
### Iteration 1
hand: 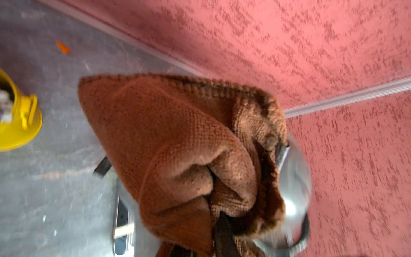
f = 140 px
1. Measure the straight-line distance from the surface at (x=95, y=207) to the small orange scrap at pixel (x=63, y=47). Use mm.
~306 mm.
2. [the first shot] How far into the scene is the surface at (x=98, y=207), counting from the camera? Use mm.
~284 mm.
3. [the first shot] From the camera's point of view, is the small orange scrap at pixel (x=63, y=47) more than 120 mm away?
Yes.

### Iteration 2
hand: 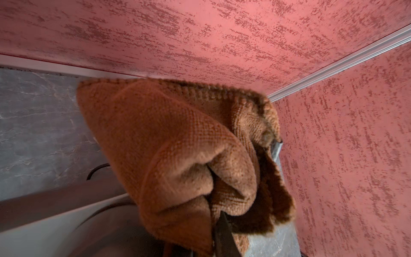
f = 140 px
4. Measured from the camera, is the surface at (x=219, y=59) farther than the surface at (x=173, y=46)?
Yes.
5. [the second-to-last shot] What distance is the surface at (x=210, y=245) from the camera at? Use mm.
~61 mm.
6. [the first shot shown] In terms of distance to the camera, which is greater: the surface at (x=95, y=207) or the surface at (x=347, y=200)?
The surface at (x=347, y=200).
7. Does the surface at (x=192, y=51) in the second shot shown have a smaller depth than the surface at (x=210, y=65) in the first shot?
Yes.
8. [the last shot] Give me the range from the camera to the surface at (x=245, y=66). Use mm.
~473 mm.
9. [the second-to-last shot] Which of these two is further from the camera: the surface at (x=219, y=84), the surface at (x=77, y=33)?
The surface at (x=77, y=33).
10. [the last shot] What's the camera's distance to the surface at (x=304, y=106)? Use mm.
~668 mm.
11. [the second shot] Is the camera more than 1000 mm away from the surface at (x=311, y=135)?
No.
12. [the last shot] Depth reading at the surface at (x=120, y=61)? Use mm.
~366 mm.
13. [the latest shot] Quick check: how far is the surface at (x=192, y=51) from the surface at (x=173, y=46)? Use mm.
~47 mm.
